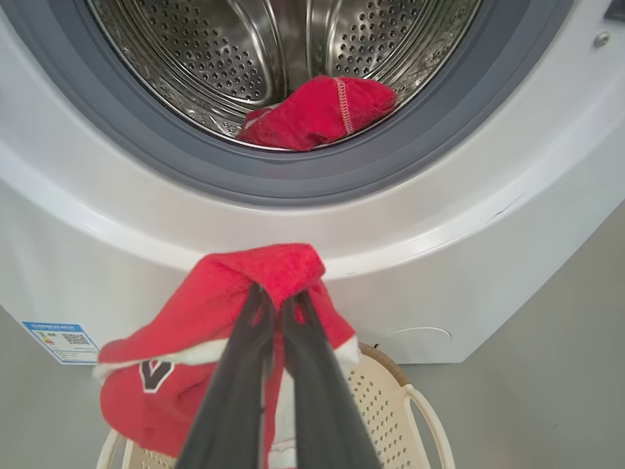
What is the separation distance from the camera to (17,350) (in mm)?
410

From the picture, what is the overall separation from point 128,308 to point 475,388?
0.469 metres

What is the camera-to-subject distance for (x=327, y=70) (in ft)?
1.606

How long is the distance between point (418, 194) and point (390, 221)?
0.111 ft

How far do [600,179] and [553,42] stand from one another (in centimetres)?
11.7

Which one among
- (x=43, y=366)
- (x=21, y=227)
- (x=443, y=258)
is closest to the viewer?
(x=21, y=227)

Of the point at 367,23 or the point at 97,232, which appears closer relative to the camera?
the point at 97,232

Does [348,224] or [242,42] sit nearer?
[348,224]

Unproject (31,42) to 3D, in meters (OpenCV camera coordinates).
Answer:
(-0.154, -0.106, 0.154)

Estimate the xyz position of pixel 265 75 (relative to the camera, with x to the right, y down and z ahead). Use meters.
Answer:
(-0.074, -0.256, 0.499)

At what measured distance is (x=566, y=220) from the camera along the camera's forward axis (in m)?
0.276

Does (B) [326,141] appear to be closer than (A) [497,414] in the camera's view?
Yes

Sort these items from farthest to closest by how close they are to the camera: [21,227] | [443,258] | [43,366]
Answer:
[43,366] → [443,258] → [21,227]

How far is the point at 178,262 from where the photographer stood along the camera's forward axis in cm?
27.1

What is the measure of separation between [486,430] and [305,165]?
1.399 ft

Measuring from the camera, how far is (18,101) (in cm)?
17.5

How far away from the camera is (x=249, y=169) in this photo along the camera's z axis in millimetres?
245

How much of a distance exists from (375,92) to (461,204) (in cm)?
11.7

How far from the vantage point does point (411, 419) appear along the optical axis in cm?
32.1

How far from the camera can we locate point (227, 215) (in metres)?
0.259

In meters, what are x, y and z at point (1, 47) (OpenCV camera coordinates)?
(-0.174, -0.105, 0.154)

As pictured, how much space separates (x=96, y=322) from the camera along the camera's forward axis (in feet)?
1.055

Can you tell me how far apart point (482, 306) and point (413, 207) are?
17.7 centimetres
